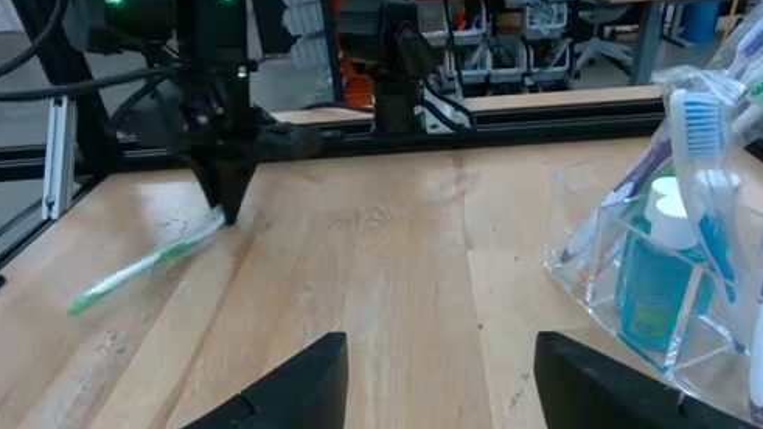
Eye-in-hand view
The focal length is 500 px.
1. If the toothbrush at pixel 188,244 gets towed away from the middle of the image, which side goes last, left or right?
right
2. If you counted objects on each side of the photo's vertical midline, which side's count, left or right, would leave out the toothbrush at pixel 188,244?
right
